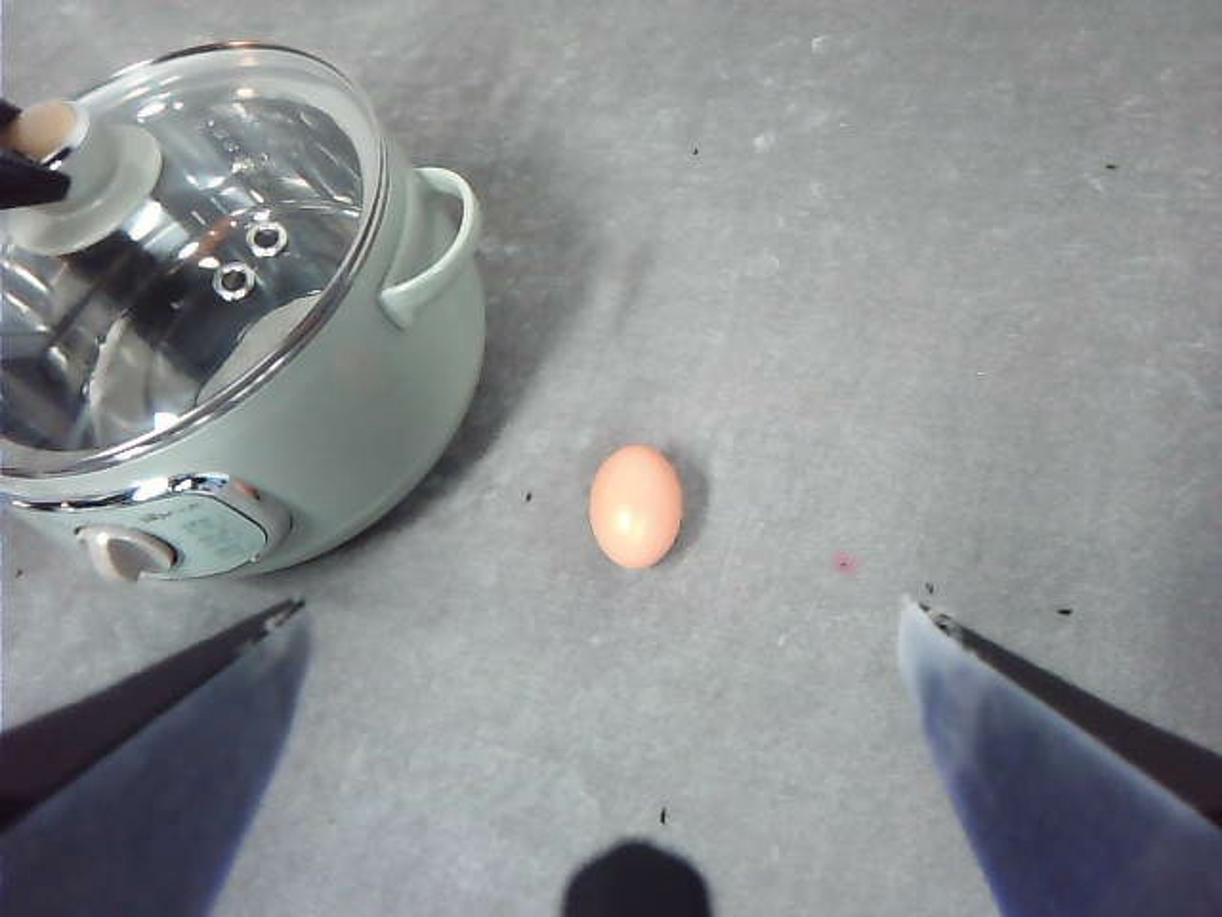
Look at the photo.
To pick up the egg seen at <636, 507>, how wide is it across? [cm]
It measures about 4.3 centimeters.
